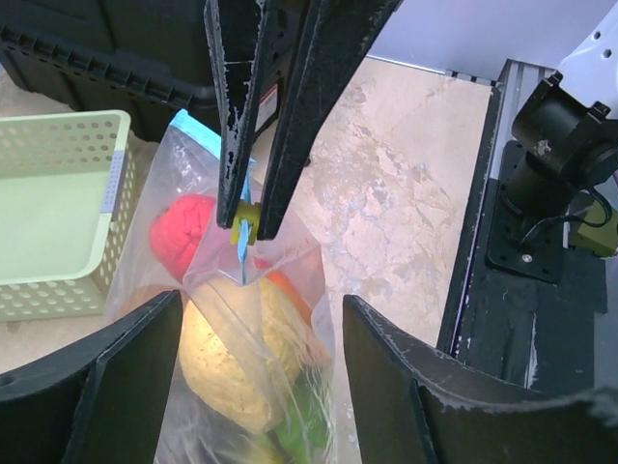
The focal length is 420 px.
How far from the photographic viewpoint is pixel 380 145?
543mm

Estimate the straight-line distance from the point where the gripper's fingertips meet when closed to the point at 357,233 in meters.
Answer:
0.318

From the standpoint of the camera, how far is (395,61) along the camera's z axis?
0.694 m

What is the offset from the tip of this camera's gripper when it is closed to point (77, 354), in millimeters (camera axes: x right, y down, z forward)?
(-33, 1, -61)

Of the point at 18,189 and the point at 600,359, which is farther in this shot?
the point at 18,189

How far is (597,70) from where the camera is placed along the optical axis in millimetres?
339

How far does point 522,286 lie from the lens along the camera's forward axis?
0.421 meters

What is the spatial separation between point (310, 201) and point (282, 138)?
370 millimetres

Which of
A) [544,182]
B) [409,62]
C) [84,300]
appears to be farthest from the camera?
[409,62]

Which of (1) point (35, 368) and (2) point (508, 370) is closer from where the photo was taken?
(1) point (35, 368)

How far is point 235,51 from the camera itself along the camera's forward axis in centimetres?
9.8

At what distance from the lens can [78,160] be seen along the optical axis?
470mm

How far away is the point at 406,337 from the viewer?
0.103 metres

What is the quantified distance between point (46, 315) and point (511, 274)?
451 millimetres

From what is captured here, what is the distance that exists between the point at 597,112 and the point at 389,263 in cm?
21.4

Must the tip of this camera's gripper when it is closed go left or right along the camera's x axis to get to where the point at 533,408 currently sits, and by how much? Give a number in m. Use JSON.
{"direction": "right", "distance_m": 0.039}

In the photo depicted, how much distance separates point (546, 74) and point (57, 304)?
2.342ft

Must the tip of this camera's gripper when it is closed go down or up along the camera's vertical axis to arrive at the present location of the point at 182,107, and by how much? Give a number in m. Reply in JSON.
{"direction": "up", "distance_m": 0.148}

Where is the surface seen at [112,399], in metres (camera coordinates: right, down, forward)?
(-0.042, 0.035, 0.085)

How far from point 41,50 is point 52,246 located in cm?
22.7

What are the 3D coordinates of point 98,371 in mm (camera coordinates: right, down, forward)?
(-41, 27, 79)

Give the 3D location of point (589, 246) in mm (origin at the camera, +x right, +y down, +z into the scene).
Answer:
(295, 15, 455)

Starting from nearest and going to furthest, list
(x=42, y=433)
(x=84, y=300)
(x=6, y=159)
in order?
(x=42, y=433) < (x=84, y=300) < (x=6, y=159)

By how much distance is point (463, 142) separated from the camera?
21.84 inches

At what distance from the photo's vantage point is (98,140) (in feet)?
1.489

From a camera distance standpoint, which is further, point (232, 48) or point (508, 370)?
point (508, 370)

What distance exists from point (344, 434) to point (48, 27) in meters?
0.510
